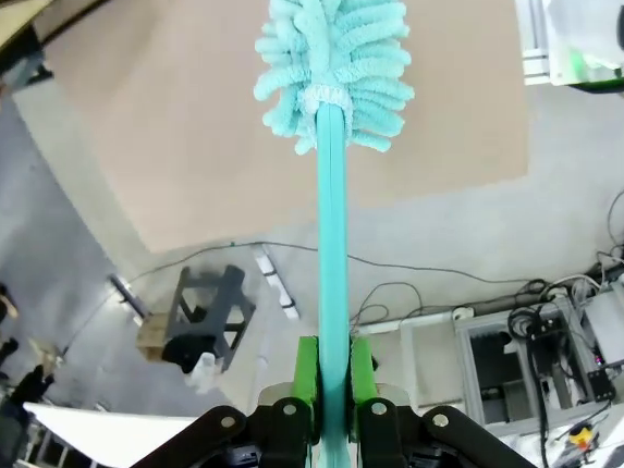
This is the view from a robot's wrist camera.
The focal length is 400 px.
Which is farther away in this picture, the surface at (482, 177) or the surface at (412, 354)?
Options: the surface at (412, 354) | the surface at (482, 177)
=> the surface at (412, 354)
Which is farther away in this picture, the surface at (111, 365) or the surface at (190, 274)?
Options: the surface at (111, 365) | the surface at (190, 274)
=> the surface at (111, 365)
Which is farther away in this picture, the surface at (600, 253) or the surface at (51, 383)?
Options: the surface at (51, 383) | the surface at (600, 253)
=> the surface at (51, 383)
